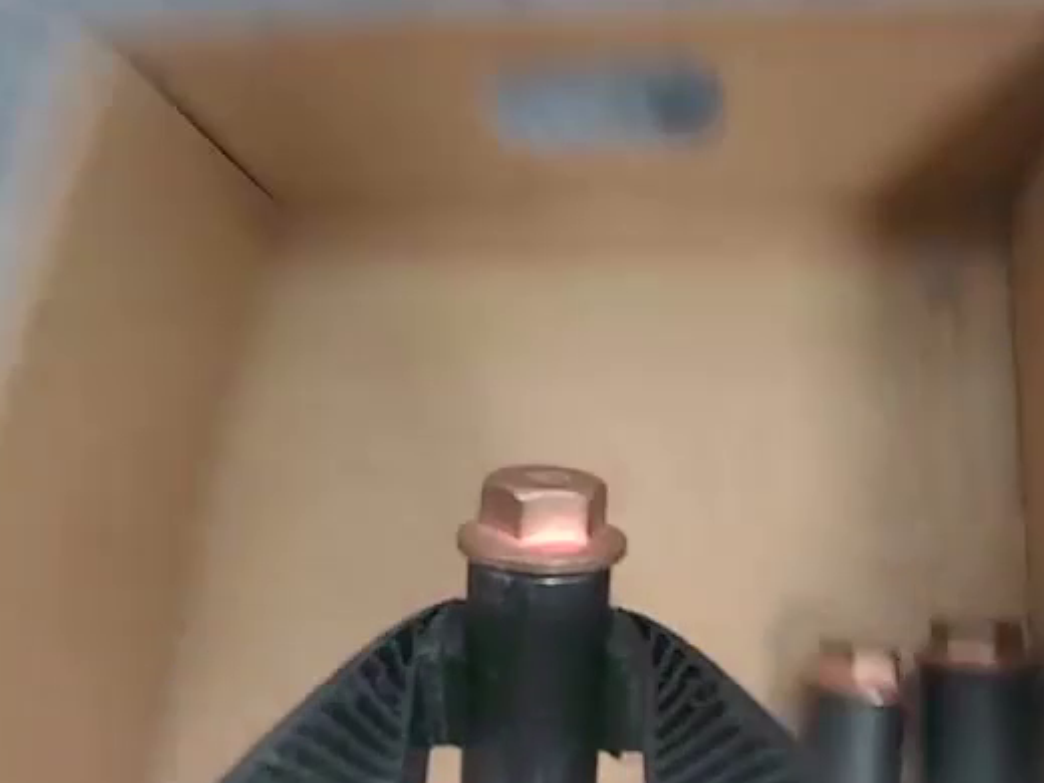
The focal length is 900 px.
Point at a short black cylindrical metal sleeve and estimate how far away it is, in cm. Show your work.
Pixel: (535, 629)
Opposite edges: (470, 698), (602, 704)
Apparent size = √((602 - 470)² + (704 - 698)²) = 132 px
Real size ≈ 1.7 cm
Distance = focal length · real size / apparent size = 900 · 1.7 / 132 = 11.6 cm
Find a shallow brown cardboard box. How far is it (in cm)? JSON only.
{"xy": [878, 354], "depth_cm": 19.4}
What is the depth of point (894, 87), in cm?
16.7
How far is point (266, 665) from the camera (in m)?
0.196
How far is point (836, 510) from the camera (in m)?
0.186
